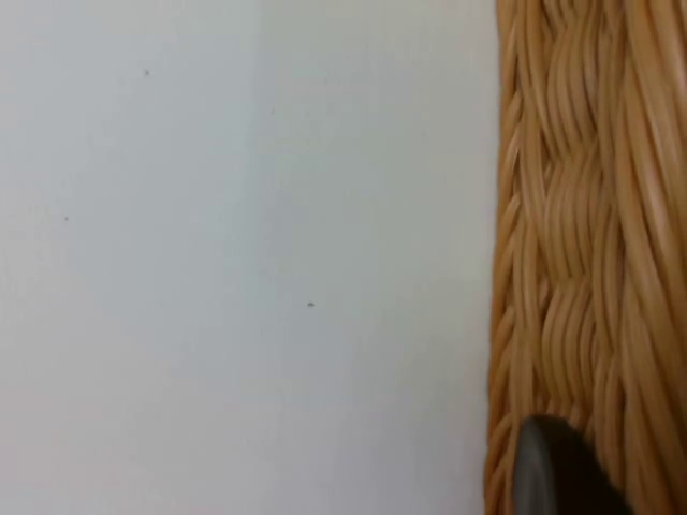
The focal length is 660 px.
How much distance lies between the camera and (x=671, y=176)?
0.316 feet

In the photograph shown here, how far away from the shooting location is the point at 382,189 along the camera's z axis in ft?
0.483

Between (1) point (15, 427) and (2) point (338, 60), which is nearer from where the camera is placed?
(1) point (15, 427)

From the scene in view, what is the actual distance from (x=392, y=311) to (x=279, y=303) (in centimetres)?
2.6

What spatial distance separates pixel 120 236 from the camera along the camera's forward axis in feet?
0.417

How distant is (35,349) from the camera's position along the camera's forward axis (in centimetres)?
12.0

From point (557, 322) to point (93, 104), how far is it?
97 mm

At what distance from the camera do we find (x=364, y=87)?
0.150 metres

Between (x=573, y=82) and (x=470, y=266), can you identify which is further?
(x=470, y=266)

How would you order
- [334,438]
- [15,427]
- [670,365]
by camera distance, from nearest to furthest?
[670,365]
[15,427]
[334,438]

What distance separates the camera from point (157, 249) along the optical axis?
13.0 cm

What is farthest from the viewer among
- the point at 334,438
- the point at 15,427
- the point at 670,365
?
the point at 334,438

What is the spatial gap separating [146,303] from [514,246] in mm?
79

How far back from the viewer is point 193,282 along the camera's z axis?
0.436 ft

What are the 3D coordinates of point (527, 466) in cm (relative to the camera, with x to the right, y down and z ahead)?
(3.0, 3.3, 11.1)

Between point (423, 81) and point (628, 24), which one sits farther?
point (423, 81)

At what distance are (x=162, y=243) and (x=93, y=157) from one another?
0.067ft

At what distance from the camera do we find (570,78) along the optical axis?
12.9cm

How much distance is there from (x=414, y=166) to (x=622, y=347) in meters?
0.067

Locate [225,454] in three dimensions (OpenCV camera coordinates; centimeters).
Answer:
(-2.4, 3.7, 13.1)

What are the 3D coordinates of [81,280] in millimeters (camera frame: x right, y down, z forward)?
(-50, 2, 124)

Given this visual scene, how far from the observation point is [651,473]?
0.094 metres

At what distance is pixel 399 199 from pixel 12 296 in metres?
0.080
